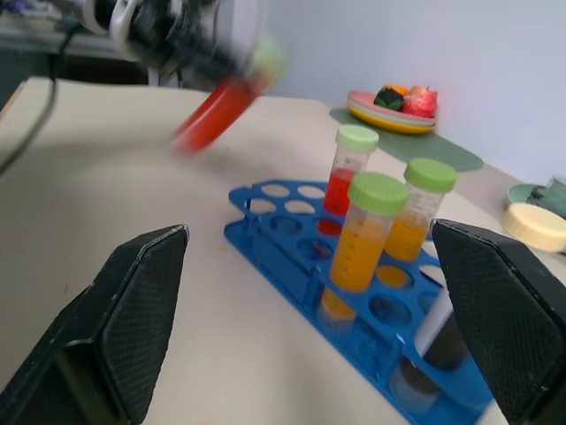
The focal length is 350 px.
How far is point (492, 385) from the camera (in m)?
0.073
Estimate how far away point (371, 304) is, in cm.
23.3
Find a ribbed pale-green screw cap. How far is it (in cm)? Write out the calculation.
Position in the image: (376, 192)
Edge pixels: (351, 184), (405, 202)
Size in pixels = √((405 − 351)² + (202 − 184)²) = 57 px
Real size ≈ 3.2 cm
Distance from the camera = focal length × real size / size in pixels = 350 × 3.2 / 57 = 19.6 cm
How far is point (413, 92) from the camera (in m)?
0.724
